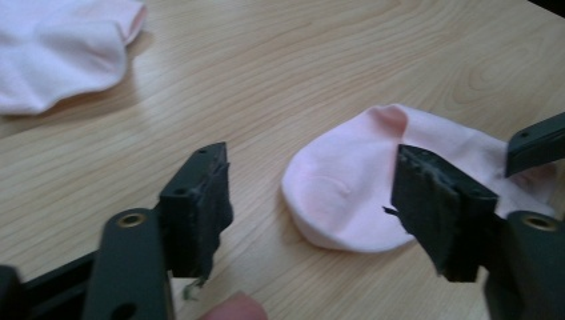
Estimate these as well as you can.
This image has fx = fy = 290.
> What's the additional depth of the point at (477, 96) compared with the point at (131, 115)?
A. 4 cm
B. 8 cm
B
> What's the additional depth of the point at (253, 187) compared with the point at (308, 307)?
A. 3 cm
B. 10 cm
C. 20 cm
D. 5 cm
A
> What's the additional depth of the point at (228, 159) compared with the point at (124, 220)?
A. 8 cm
B. 4 cm
A
